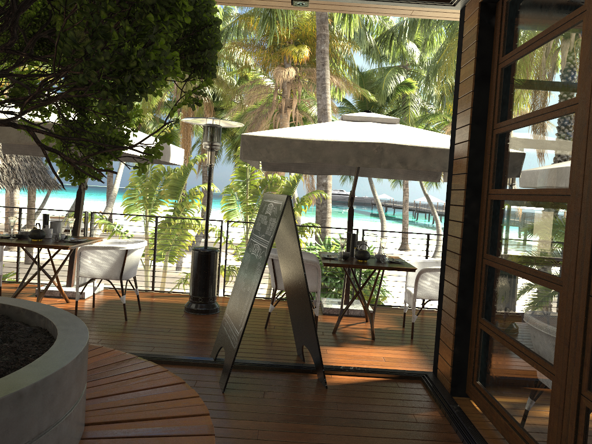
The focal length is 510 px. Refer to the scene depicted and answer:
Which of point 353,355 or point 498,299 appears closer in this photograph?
point 498,299

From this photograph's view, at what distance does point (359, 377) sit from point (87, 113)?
9.09 ft

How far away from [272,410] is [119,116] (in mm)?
2574

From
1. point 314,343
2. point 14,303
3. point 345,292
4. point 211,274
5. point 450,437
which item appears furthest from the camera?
point 345,292

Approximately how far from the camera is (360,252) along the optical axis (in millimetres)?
5267

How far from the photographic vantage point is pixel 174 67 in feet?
4.45

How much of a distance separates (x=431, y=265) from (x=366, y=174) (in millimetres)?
1577

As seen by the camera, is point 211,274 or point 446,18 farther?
point 211,274

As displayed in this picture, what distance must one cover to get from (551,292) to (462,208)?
1138mm

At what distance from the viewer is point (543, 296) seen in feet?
9.00

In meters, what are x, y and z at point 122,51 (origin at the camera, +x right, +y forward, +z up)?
(-0.38, 1.14, 0.36)

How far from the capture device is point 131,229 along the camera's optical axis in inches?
1588

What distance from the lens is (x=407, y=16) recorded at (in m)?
4.38

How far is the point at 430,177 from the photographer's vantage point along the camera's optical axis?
6.67 meters

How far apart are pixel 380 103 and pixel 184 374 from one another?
29.3 meters

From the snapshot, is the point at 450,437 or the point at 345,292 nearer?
the point at 450,437

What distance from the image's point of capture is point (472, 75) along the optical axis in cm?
370

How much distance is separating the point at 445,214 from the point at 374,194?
26289 mm

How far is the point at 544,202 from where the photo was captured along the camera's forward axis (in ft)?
9.16

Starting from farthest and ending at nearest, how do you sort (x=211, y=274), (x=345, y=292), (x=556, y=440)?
(x=345, y=292) → (x=211, y=274) → (x=556, y=440)

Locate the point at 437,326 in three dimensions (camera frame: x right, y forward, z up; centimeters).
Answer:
(114, 413, -92)

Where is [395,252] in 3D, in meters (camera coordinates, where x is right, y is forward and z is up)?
(7.10, 36.52, -2.86)

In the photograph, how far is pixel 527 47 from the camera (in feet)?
10.3
